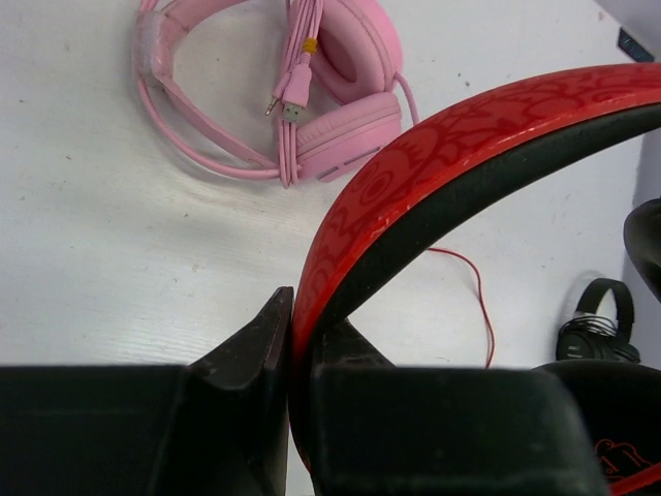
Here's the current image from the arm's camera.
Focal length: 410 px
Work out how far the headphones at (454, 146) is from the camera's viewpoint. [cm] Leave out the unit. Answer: 8.1
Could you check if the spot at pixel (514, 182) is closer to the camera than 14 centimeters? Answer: yes
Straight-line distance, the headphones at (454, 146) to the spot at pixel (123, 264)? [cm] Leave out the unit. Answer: 31.0
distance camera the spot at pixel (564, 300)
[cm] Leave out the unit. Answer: 58.1
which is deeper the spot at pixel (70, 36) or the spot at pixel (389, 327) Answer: spot at pixel (389, 327)
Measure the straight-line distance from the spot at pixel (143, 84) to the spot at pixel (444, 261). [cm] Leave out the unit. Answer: 35.6
